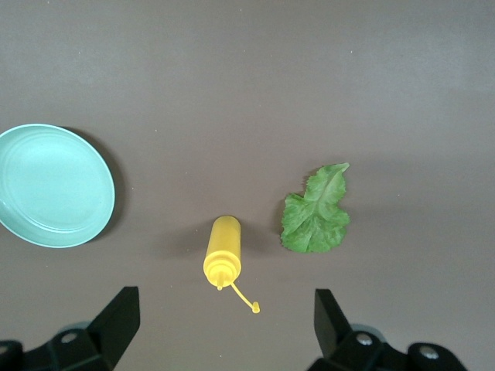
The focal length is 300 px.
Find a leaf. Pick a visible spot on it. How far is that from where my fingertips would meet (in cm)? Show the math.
Where the fingertips would meet: at (229, 295), depth ~ 16.4 cm
Leaf: at (314, 220), depth ~ 49.9 cm
Forward = object depth - fingertip depth = 49.9 - 16.4 = 33.5 cm
Right of the fingertips ~ 11.9 cm
Down from the fingertips ~ -0.3 cm
Total distance = sqrt(forward**2 + right**2 + down**2) = sqrt(33.5**2 + 11.9**2 + (-0.3)**2) = 35.6 cm
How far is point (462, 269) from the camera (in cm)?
54.7
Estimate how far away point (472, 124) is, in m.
0.476
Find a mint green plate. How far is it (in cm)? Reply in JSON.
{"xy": [55, 185], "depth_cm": 47.5}
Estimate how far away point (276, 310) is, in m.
0.558
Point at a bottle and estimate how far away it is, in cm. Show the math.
Position in the image: (222, 252)
Edge pixels: (204, 273), (241, 264)
Size in the image = sqrt((241 - 204)**2 + (273 - 264)**2) = 38 px
Real size ~ 4.7 cm
Depth = focal length * real size / size in the image = 300 * 4.7 / 38 = 37.1 cm
